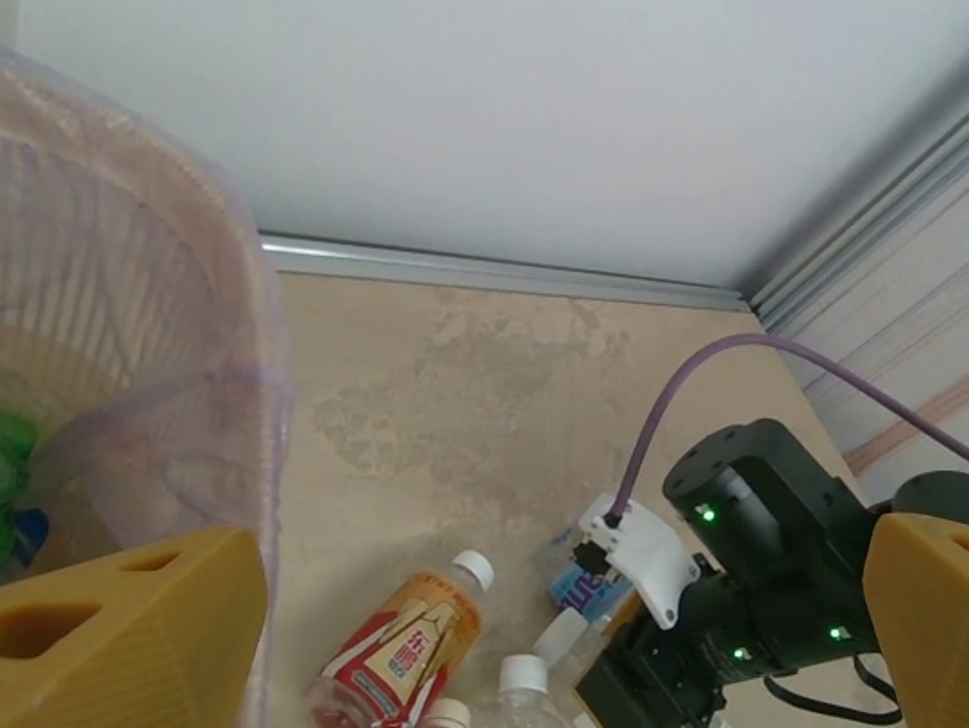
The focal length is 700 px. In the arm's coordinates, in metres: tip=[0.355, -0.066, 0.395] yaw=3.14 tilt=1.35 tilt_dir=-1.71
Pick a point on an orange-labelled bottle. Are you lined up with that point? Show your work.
Orange-labelled bottle: pixel (403, 643)
Going straight down, the gripper lands: below the image
Gap right in the image ~ 0.088 m
Gap up in the image ~ 0.121 m
Image right, in the arm's axes = (cos(yaw), sin(yaw)) = (cos(3.14), sin(3.14)) = (-1.000, 0.002)
Image up, in the arm's axes = (-sin(yaw), cos(yaw)) = (-0.002, -1.000)
Move = gap right * image right + gap up * image up = 0.088 * (-1.000, 0.002) + 0.121 * (-0.002, -1.000) = (-0.088, -0.121) m
Goal = tip + move = (0.355, -0.066) + (-0.088, -0.121) = (0.267, -0.187) m
Distance to move = sqrt((-0.088)**2 + (-0.121)**2) = 0.150 m
Lined up (within 0.02 m)? 0.150 >= 0.02, so no
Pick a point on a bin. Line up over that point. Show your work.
Bin: pixel (149, 406)
Going straight down, the gripper lands: below the image
Gap right in the image ~ -0.072 m
Gap up in the image ~ 0.109 m
Image right, in the arm's axes = (cos(yaw), sin(yaw)) = (cos(3.14), sin(3.14)) = (-1.000, 0.002)
Image up, in the arm's axes = (-sin(yaw), cos(yaw)) = (-0.002, -1.000)
Move = gap right * image right + gap up * image up = -0.072 * (-1.000, 0.002) + 0.109 * (-0.002, -1.000) = (0.072, -0.109) m
Goal = tip + move = (0.355, -0.066) + (0.072, -0.109) = (0.427, -0.175) m
Distance to move = sqrt(0.072**2 + (-0.109)**2) = 0.131 m
Lined up already (within 0.02 m)? 0.131 >= 0.02, so no
